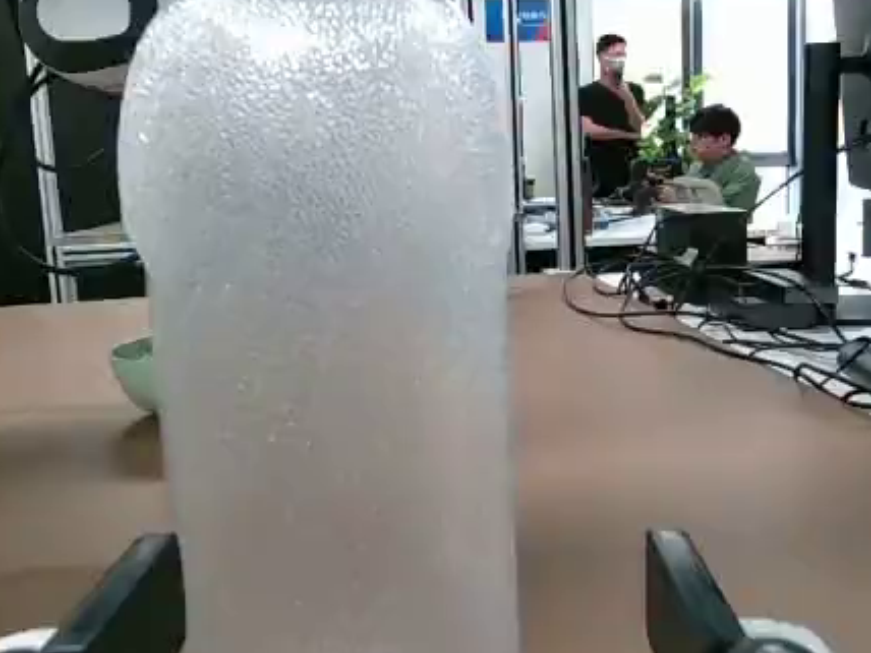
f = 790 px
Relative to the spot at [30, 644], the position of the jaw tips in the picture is higher.
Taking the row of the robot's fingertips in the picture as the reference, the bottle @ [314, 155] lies above it.
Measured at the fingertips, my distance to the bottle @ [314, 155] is 0.078 meters.
